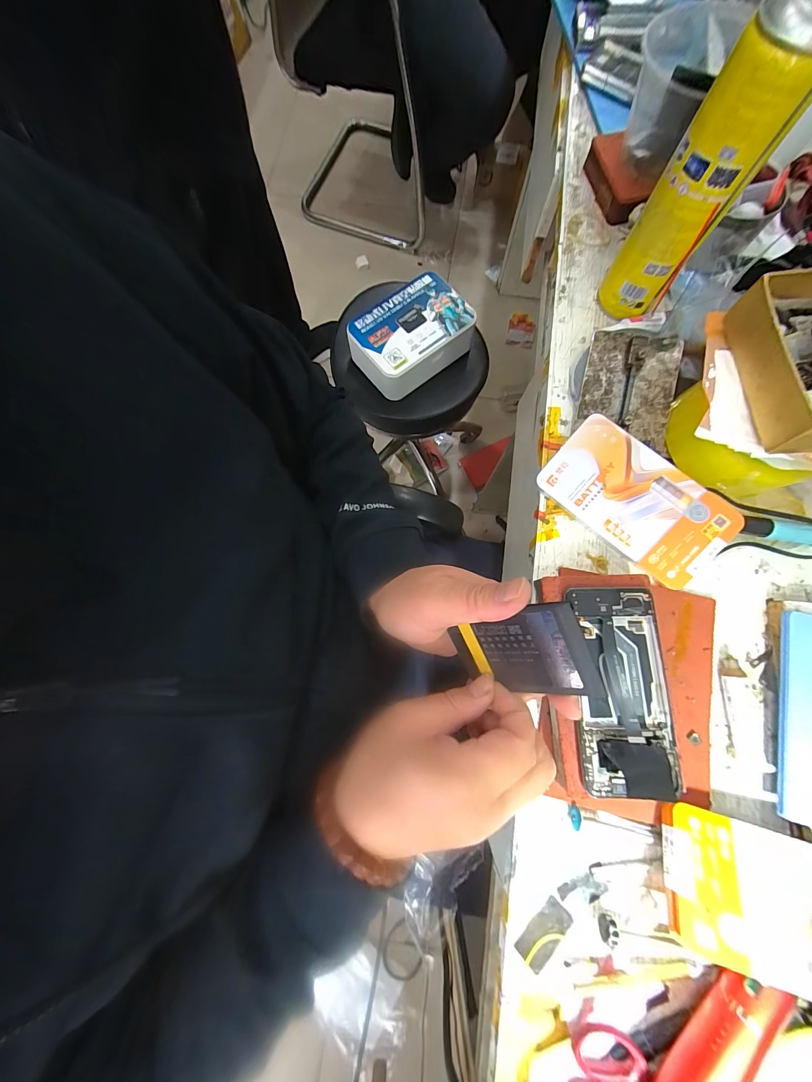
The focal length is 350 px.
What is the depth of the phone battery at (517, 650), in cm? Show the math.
Opposite edges: (454, 647), (588, 648)
Real span ≈ 8.3 cm
Apparent span = sqrt((588 - 454)^2 + (648 - 647)^2) = 134 px
Depth = focal length * real span / apparent span = 350 * 8.3 / 134 = 21.7 cm
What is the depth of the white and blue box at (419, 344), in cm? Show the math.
Opposite edges: (360, 371), (462, 298)
Real span ≈ 25.2 cm
Apparent span = sqrt((462 - 360)^2 + (371 - 298)^2) = 125 px
Depth = focal length * real span / apparent span = 350 * 25.2 / 125 = 70.6 cm
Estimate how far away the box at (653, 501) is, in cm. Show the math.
Opposite edges: (561, 447), (713, 559)
Real span ≈ 18.2 cm
Apparent span = sqrt((713 - 561)^2 + (559 - 447)^2) = 189 px
Depth = focal length * real span / apparent span = 350 * 18.2 / 189 = 33.7 cm
